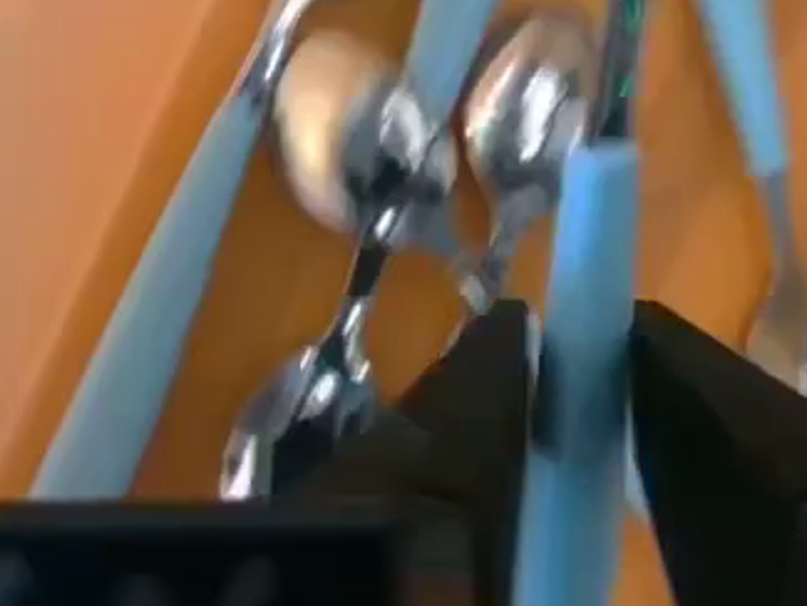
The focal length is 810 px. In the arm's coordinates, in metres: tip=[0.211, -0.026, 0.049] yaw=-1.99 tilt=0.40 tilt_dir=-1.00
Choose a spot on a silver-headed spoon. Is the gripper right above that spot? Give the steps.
Silver-headed spoon: at (589, 224)
Where the gripper would land: (580, 334)
Error right in the picture ~ -0.002 m
Error up in the picture ~ 0.015 m
Picture right, in the arm's axes = (cos(yaw), sin(yaw)) = (cos(-1.99), sin(-1.99)) = (-0.407, -0.913)
Picture up, in the arm's axes = (-sin(yaw), cos(yaw)) = (0.913, -0.407)
Move = error right * picture right + error up * picture up = -0.002 * (-0.407, -0.913) + 0.015 * (0.913, -0.407) = (0.015, -0.004) m
New position = tip + move = (0.211, -0.026) + (0.015, -0.004) = (0.226, -0.030) m
Length of the move = sqrt(0.015**2 + (-0.004)**2) = 0.016 m
Lined up (within 0.02 m)? 0.016 < 0.02, so yes
